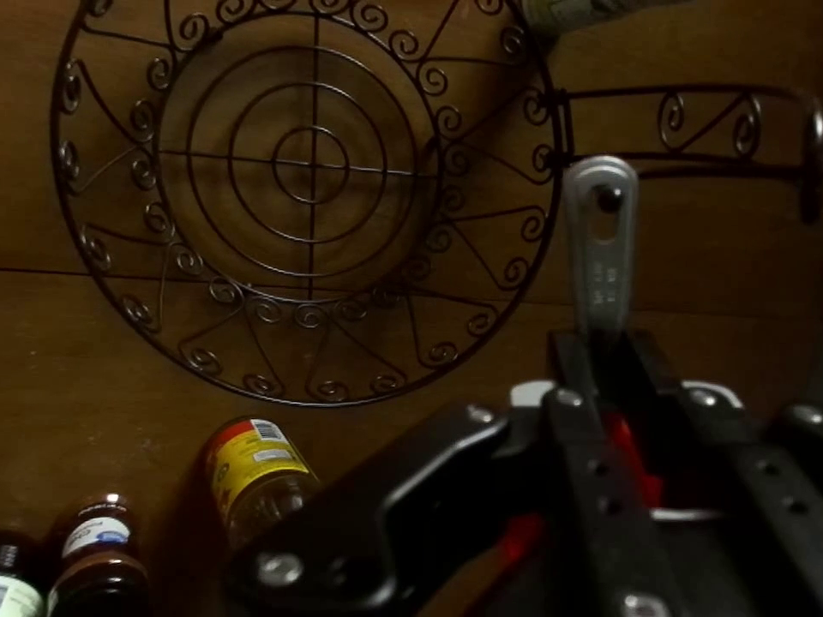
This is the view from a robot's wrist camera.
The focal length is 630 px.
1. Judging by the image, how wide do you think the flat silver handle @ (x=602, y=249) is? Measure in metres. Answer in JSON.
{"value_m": 0.016}
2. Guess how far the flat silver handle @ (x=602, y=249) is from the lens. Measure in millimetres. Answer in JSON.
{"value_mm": 154}
